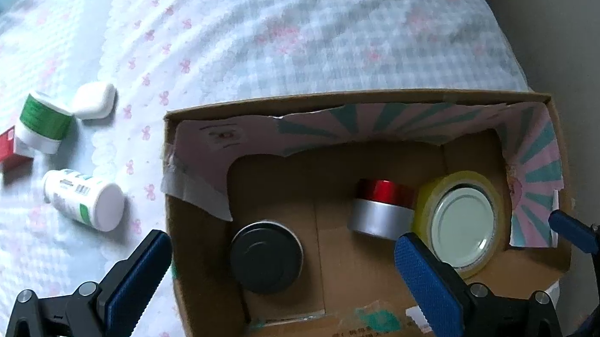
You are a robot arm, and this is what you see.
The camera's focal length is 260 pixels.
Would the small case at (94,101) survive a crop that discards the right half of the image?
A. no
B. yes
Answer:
B
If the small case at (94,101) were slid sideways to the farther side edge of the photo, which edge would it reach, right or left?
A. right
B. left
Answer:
A
